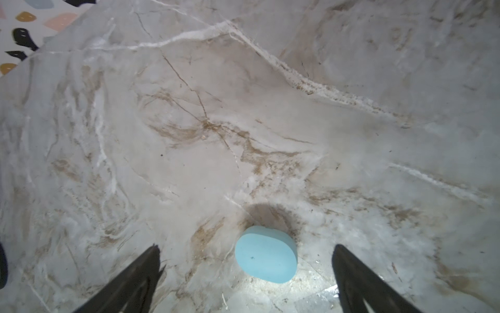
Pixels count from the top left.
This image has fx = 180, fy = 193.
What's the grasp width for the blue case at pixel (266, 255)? 5.9 cm
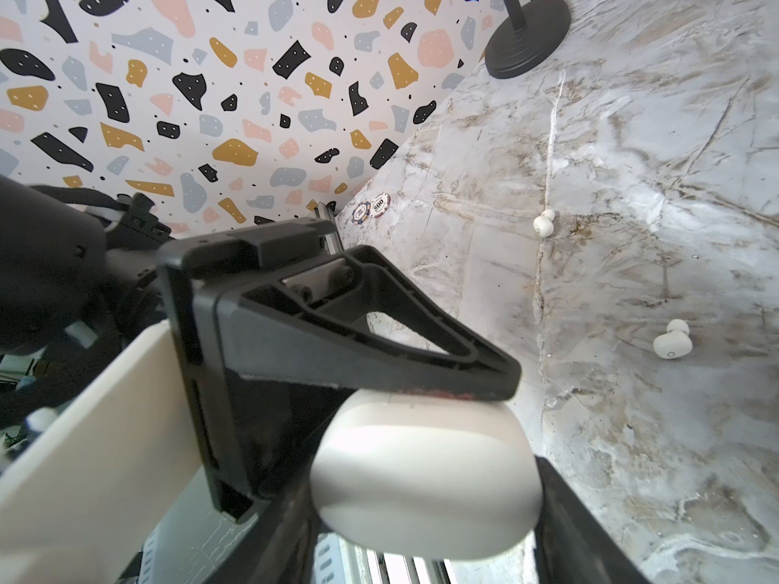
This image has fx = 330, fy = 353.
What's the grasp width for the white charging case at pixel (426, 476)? 4.0 cm
